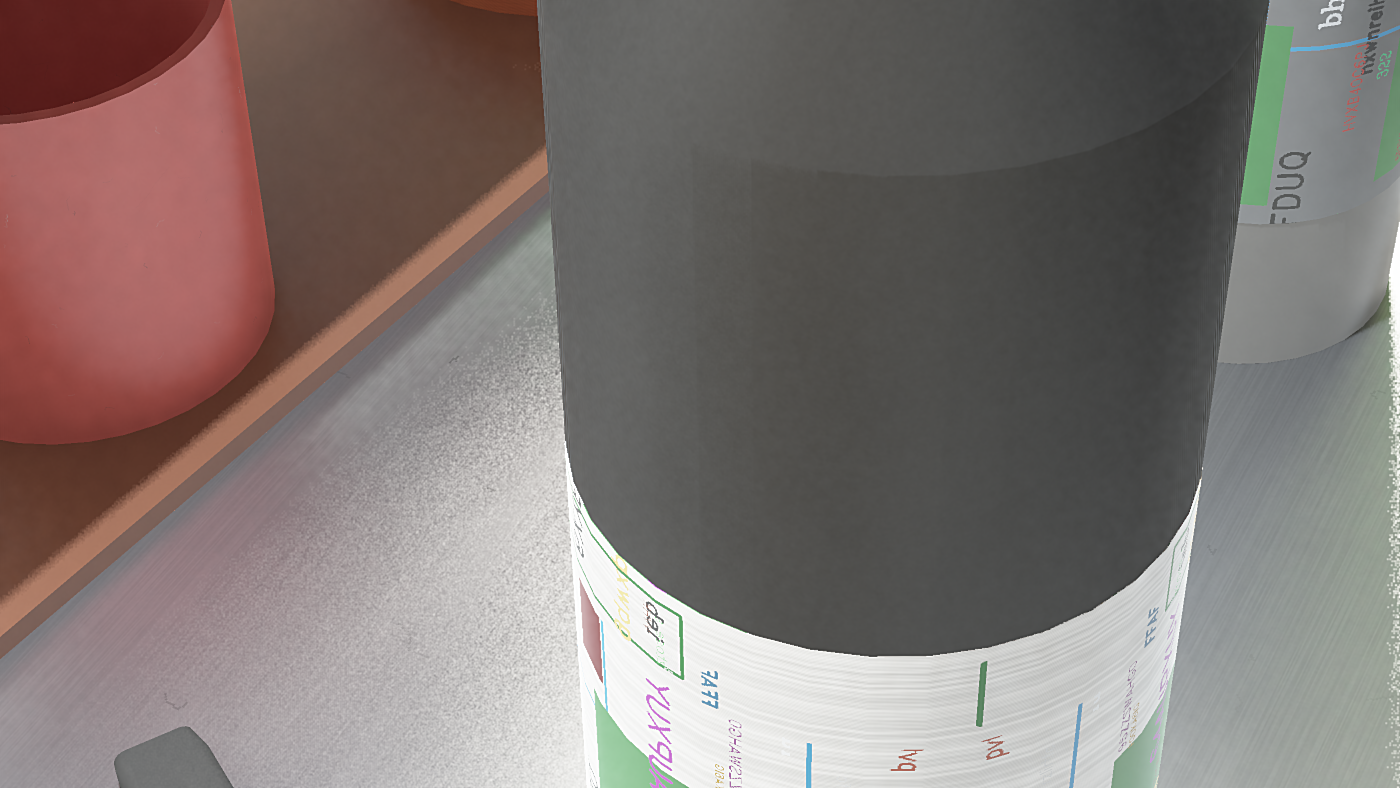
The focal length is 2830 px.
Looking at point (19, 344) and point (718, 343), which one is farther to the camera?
point (19, 344)

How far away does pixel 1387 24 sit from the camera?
57.7 centimetres

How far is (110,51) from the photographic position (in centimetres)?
64.2

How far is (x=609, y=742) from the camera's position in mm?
406

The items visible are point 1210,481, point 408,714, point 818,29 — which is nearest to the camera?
point 818,29

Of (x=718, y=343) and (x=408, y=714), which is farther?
(x=408, y=714)

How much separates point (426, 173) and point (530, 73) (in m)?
0.047

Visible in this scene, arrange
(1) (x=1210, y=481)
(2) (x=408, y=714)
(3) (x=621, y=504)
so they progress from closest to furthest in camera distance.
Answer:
(3) (x=621, y=504)
(2) (x=408, y=714)
(1) (x=1210, y=481)

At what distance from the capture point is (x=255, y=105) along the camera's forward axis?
700 mm

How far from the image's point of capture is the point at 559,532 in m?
0.596

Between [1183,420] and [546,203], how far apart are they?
0.339 m

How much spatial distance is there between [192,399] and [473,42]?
14.6 cm

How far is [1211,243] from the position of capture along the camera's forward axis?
0.340m

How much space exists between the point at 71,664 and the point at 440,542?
80mm

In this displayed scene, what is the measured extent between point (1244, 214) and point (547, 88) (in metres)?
0.295

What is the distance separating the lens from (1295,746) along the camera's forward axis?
0.549m

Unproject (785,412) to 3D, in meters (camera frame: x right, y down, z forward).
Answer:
(0.010, 0.002, 0.334)

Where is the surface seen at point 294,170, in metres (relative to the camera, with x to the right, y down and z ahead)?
(-0.098, -0.054, 0.681)

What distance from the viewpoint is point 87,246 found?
0.577 meters

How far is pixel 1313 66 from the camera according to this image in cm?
57.8

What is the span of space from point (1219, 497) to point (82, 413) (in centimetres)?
24.3

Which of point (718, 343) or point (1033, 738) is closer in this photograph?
point (718, 343)

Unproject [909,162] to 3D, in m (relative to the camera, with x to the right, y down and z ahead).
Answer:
(0.023, -0.025, 0.307)
